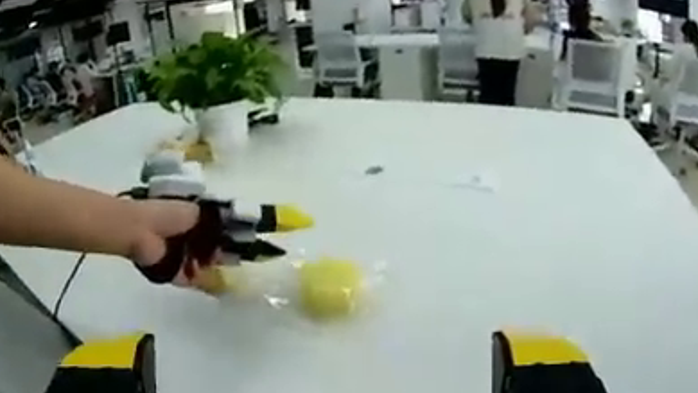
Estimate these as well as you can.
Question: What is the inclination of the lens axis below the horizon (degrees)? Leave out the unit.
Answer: 28

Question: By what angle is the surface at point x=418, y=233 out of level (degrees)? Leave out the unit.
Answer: 0

